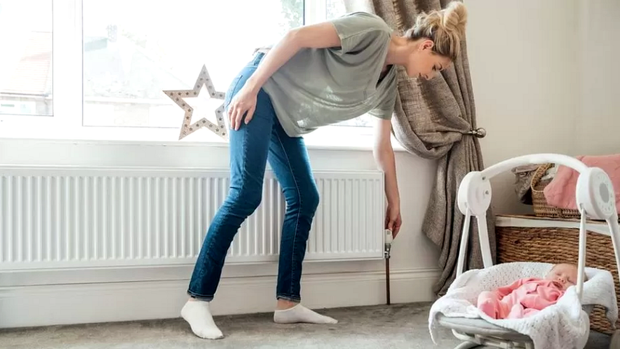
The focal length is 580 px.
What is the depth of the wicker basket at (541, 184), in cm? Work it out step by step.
Edges: (544, 164), (574, 219)
True span ≈ 23.9 cm
Span in the image = √((574 − 544)² + (219 − 164)²) = 63 px
Distance from the camera = focal length × true span ÷ span in the image = 580 × 23.9 ÷ 63 = 220.0 cm
